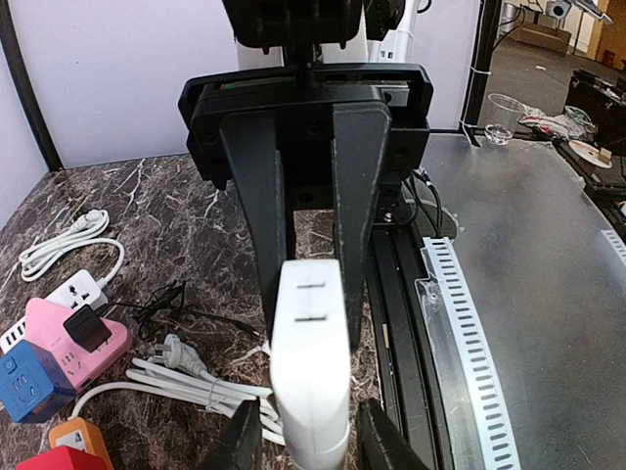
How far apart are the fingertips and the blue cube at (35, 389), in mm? 275
